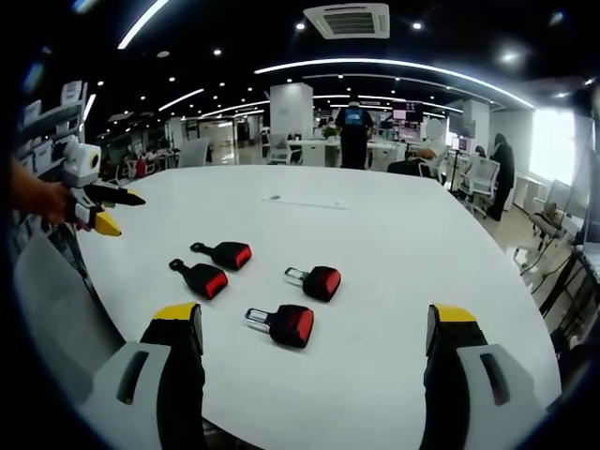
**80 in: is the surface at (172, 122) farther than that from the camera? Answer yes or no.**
yes

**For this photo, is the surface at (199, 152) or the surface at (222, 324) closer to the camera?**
the surface at (222, 324)

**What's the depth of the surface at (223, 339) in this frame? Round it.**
8 in

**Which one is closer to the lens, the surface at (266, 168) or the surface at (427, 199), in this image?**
the surface at (427, 199)

